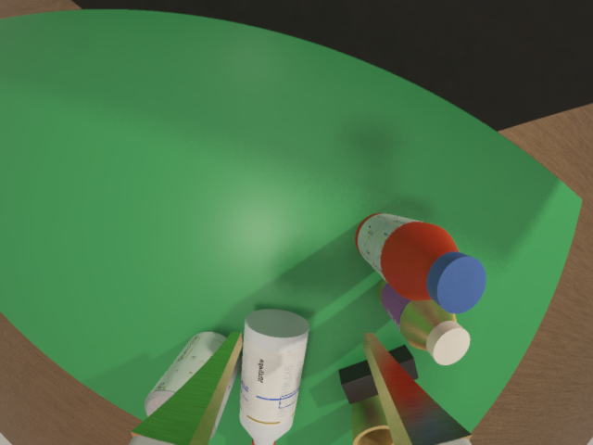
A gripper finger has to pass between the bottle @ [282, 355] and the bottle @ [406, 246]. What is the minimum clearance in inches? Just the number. 3.3
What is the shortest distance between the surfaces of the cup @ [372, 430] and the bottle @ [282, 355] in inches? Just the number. 2.7
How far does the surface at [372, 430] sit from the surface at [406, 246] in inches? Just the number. 8.6
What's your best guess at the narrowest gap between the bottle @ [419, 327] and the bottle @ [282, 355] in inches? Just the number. 3.0
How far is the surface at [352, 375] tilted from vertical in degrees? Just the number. 1
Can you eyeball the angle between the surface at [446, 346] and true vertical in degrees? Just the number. 90
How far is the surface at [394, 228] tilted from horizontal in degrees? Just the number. 90
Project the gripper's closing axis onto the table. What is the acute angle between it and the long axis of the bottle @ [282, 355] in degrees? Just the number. 83
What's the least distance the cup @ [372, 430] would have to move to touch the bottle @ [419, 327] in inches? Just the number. 4.3
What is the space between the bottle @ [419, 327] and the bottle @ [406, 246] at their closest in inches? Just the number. 0.6
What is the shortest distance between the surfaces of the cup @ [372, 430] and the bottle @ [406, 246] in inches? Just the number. 6.5
